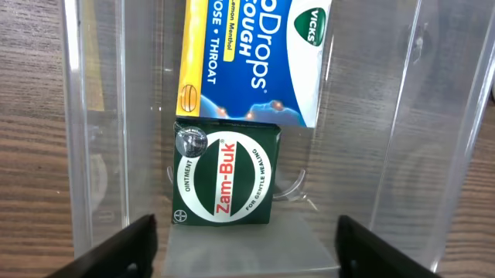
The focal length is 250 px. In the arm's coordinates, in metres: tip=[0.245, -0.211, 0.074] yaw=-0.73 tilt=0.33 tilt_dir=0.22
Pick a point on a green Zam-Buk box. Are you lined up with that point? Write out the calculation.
Green Zam-Buk box: pixel (226, 154)
Going straight down, the gripper lands at: (228, 180)
Gap right in the image ≈ -0.001 m
Gap up in the image ≈ 0.015 m
Image right, in the arm's axes = (cos(yaw), sin(yaw)) = (cos(-0.73), sin(-0.73)) = (0.745, -0.667)
Image up, in the arm's axes = (-sin(yaw), cos(yaw)) = (0.667, 0.745)
Move = gap right × image right + gap up × image up = -0.001 × (0.745, -0.667) + 0.015 × (0.667, 0.745) = (0.009, 0.012) m
New position = tip + move = (0.245, -0.211) + (0.009, 0.012) = (0.254, -0.199) m
Distance to move = √(0.009² + 0.012²) = 0.015 m
Lined up (within 0.02 m)? 0.015 < 0.02, so yes
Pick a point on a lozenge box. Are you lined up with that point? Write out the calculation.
Lozenge box: pixel (255, 38)
Going straight down, the gripper lands at: (228, 180)
Gap right in the image ≈ 0.014 m
Gap up in the image ≈ 0.078 m
Image right, in the arm's axes = (cos(yaw), sin(yaw)) = (cos(-0.73), sin(-0.73)) = (0.745, -0.667)
Image up, in the arm's axes = (-sin(yaw), cos(yaw)) = (0.667, 0.745)
Move = gap right × image right + gap up × image up = 0.014 × (0.745, -0.667) + 0.078 × (0.667, 0.745) = (0.062, 0.049) m
New position = tip + move = (0.245, -0.211) + (0.062, 0.049) = (0.307, -0.162) m
Distance to move = √(0.062² + 0.049²) = 0.079 m
Lined up (within 0.02 m)? 0.079 ≥ 0.02, so no
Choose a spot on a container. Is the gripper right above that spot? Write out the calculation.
Container: pixel (372, 167)
Going straight down, the gripper lands at: (228, 180)
Gap right in the image ≈ 0.121 m
Gap up in the image ≈ -0.008 m (measured in the arm's xy plane; from this camera angle, the point appears above the landing spot)
Image right, in the arm's axes = (cos(yaw), sin(yaw)) = (cos(-0.73), sin(-0.73)) = (0.745, -0.667)
Image up, in the arm's axes = (-sin(yaw), cos(yaw)) = (0.667, 0.745)
Move = gap right × image right + gap up × image up = 0.121 × (0.745, -0.667) + (-0.008) × (0.667, 0.745) = (0.085, -0.087) m
New position = tip + move = (0.245, -0.211) + (0.085, -0.087) = (0.330, -0.298) m
Distance to move = √(0.085² + (-0.087)²) = 0.122 m
Lined up (within 0.02 m)? 0.122 ≥ 0.02, so no
